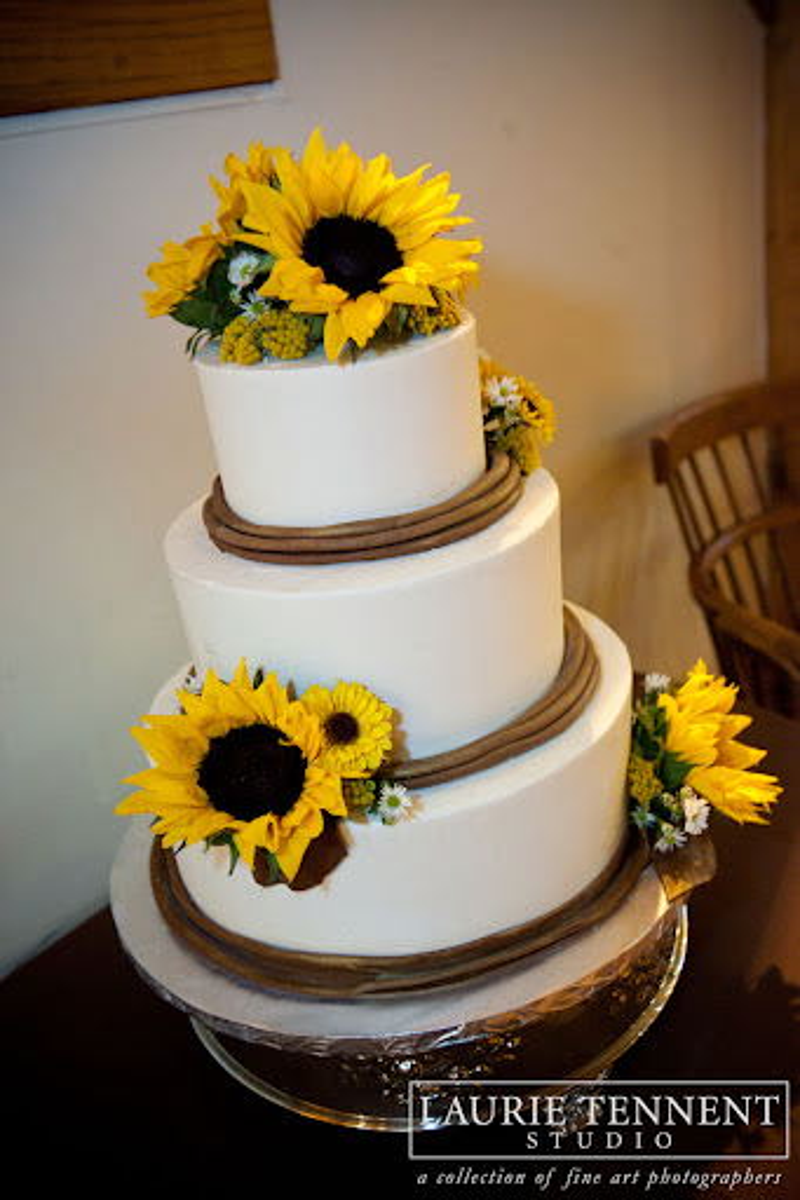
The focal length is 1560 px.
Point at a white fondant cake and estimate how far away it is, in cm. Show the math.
Position in the image: (404, 652)
Edge pixels: (324, 366), (479, 938)
Span in pixels = sqrt((479 - 324)^2 + (938 - 366)^2) = 593 px
Actual span: about 33.0 cm
Depth = focal length * actual span / span in pixels = 1560 * 33.0 / 593 = 86.8 cm
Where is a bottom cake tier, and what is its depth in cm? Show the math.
Position in the image: (451, 847)
Edge pixels: (226, 931), (625, 772)
Span in pixels = sqrt((625 - 226)^2 + (931 - 772)^2) = 430 px
Actual span: about 24.4 cm
Depth = focal length * actual span / span in pixels = 1560 * 24.4 / 430 = 88.5 cm
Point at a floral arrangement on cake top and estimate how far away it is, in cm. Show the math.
Position in the image: (315, 256)
Edge pixels: (151, 280), (477, 240)
Span in pixels = sqrt((477 - 151)^2 + (280 - 240)^2) = 328 px
Actual span: about 17.1 cm
Depth = focal length * actual span / span in pixels = 1560 * 17.1 / 328 = 81.3 cm
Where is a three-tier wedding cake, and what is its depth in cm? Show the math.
Position in the image: (374, 612)
Edge pixels: (317, 134), (416, 985)
Span in pixels = sqrt((416 - 317)^2 + (985 - 134)^2) = 857 px
Actual span: about 47.2 cm
Depth = focal length * actual span / span in pixels = 1560 * 47.2 / 857 = 85.9 cm
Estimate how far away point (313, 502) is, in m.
0.857
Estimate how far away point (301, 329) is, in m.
0.828
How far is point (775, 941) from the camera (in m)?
1.017
